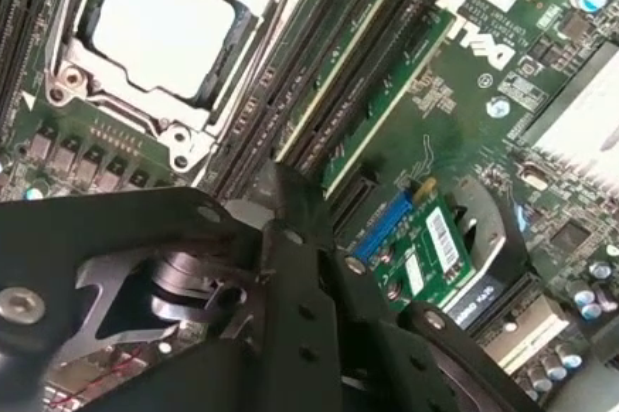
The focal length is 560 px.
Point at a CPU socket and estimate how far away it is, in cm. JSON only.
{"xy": [176, 9], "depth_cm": 19.6}
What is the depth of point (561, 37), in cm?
19.2
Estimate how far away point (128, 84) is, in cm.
21.2
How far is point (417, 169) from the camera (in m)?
0.22
